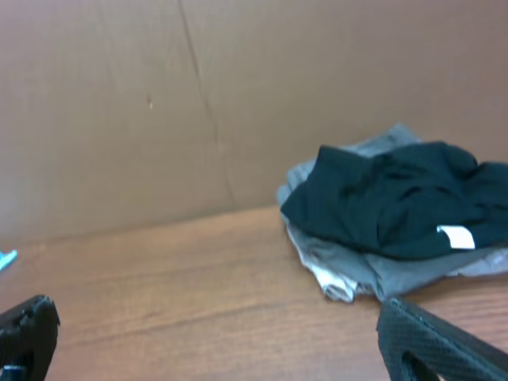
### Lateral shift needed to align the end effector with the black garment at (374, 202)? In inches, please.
right: 7.7 inches

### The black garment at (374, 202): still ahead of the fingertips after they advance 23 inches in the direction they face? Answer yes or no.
no

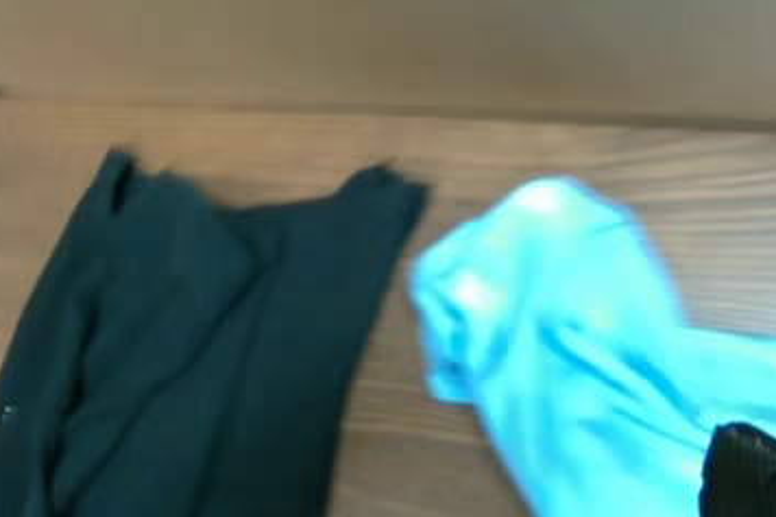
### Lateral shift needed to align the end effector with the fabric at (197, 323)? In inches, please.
left: 3.5 inches

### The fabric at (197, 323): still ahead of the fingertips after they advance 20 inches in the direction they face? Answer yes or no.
no

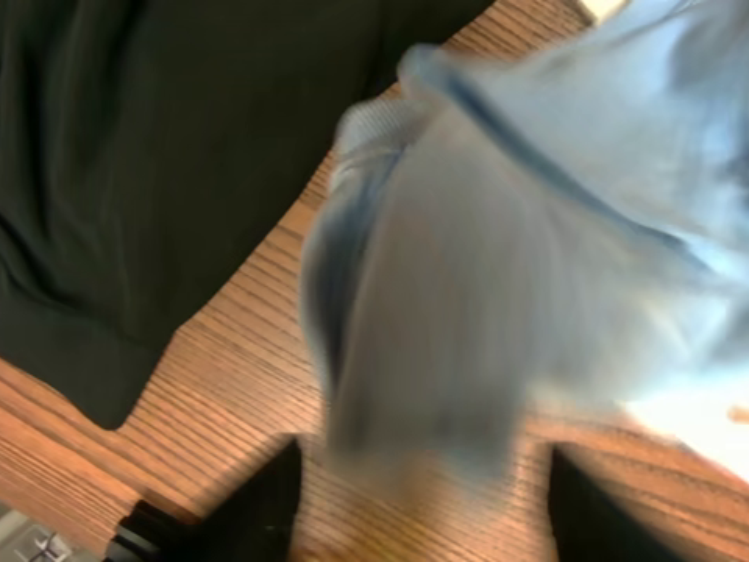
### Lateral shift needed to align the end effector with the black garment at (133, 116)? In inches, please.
left: 4.9 inches

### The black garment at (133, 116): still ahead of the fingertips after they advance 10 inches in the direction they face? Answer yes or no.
no

